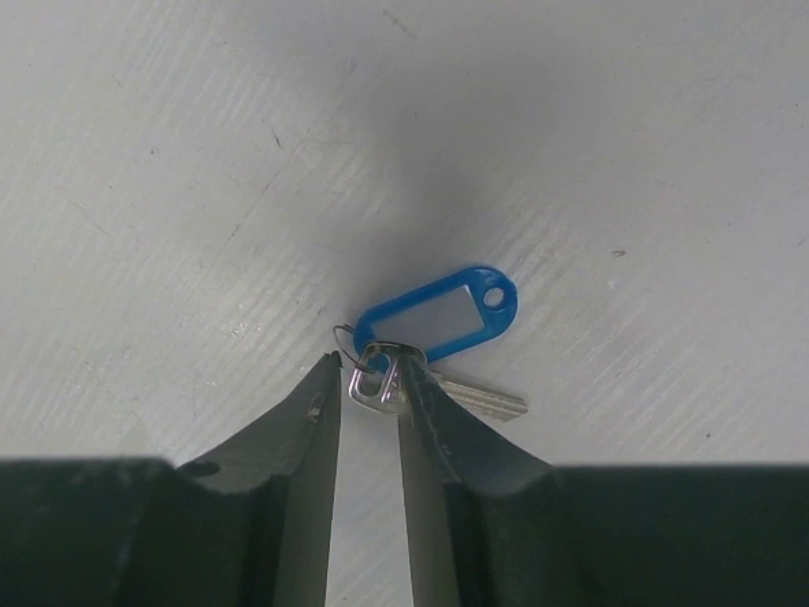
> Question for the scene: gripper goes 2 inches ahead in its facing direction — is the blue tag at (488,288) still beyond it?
no
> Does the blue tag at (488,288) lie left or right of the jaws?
right
